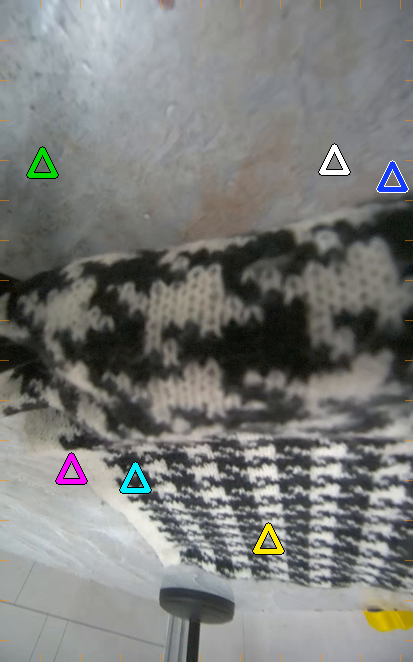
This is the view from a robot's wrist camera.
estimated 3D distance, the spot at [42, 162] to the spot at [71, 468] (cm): 20.6
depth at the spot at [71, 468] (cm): 18.4
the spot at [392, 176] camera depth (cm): 6.4
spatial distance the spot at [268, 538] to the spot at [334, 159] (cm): 24.3
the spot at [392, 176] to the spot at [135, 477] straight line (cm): 20.1
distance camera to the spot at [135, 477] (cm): 16.3
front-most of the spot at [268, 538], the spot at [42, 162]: spot at [42, 162]
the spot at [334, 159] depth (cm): 6.4
